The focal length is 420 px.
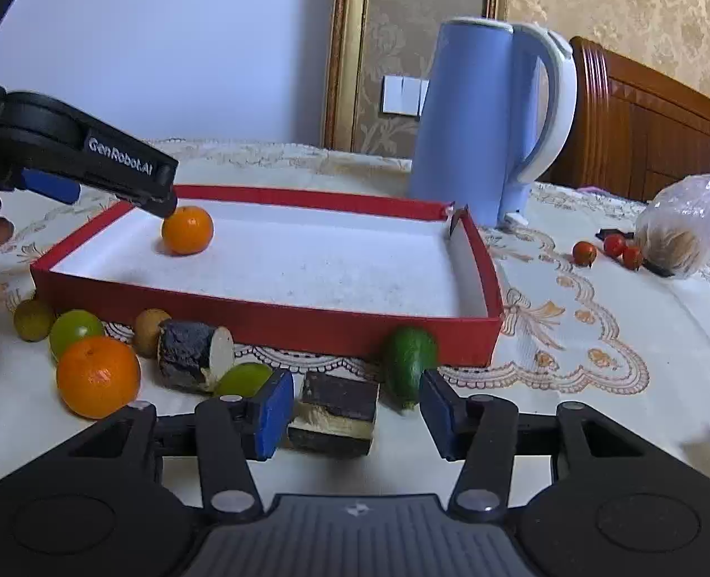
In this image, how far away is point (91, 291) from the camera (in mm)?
230

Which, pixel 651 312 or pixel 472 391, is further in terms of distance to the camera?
pixel 651 312

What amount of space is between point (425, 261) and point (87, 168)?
0.277 metres

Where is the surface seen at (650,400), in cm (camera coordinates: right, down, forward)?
(19.3, 7.5, 21.7)

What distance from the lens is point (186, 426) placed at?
0.286 ft

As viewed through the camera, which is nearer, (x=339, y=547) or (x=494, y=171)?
(x=339, y=547)

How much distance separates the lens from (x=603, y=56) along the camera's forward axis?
34.29 inches

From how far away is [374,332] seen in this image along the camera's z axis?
0.227 m

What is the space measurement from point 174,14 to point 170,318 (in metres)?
1.008

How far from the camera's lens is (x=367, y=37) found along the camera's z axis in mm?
841

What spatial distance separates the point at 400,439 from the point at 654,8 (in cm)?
146.6

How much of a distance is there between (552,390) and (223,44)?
105.3cm

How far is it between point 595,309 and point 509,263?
0.093 metres

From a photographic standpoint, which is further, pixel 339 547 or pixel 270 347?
pixel 270 347

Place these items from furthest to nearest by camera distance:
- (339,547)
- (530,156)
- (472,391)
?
1. (530,156)
2. (472,391)
3. (339,547)

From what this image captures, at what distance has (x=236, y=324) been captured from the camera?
232 mm

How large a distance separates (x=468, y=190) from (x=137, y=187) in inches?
14.26

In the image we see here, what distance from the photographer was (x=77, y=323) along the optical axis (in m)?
0.196

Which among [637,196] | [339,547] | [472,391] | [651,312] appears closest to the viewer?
[339,547]

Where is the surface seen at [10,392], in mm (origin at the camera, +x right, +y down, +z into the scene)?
(-198, 61, 174)

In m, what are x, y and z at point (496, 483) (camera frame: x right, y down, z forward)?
(0.023, 0.032, 0.061)

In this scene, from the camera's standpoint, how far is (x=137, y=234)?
361 millimetres

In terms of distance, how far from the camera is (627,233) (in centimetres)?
48.5
